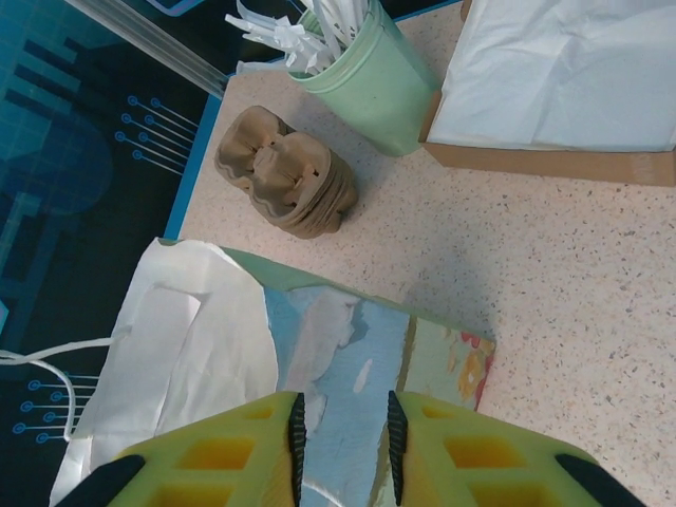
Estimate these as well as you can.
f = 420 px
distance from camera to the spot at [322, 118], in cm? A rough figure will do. 60 cm.
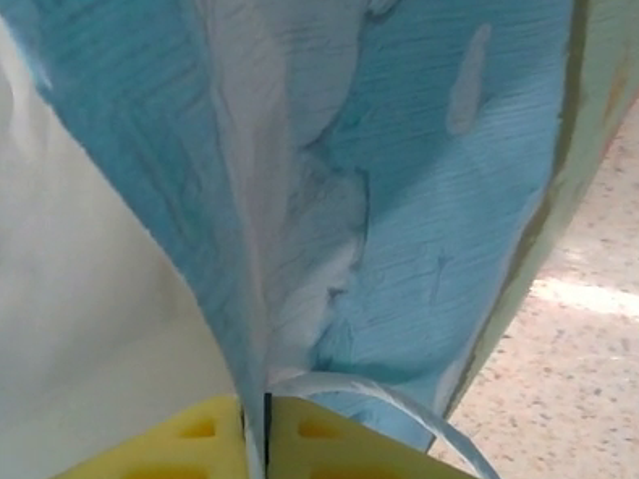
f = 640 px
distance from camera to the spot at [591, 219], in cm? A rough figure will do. 30 cm.
